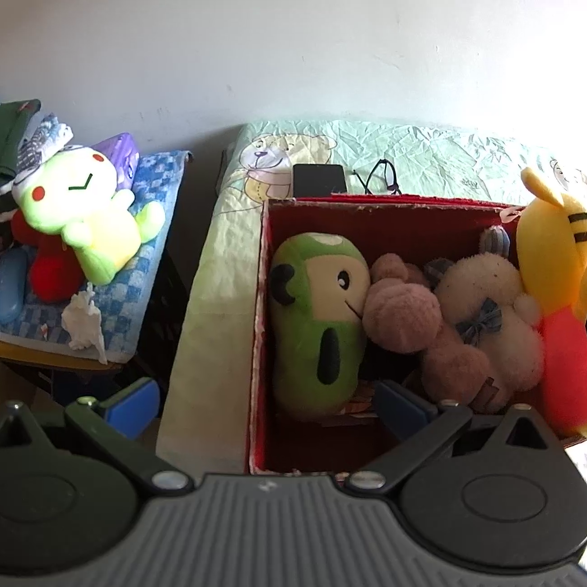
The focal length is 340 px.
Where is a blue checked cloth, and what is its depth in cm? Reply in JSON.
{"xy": [152, 253], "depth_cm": 42.2}
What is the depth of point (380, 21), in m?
0.389
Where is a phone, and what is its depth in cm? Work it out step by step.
Pixel: (319, 178)
Edge pixels: (292, 180), (345, 180)
Span in the image = 345 - 292 = 53 px
True span: about 7.2 cm
Depth = focal length * true span / span in the image = 340 * 7.2 / 53 = 46.2 cm
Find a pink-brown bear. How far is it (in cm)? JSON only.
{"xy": [405, 316], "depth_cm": 16.4}
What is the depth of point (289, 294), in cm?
20.9
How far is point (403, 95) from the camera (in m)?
0.502
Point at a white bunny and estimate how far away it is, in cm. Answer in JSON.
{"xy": [486, 293], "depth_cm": 20.0}
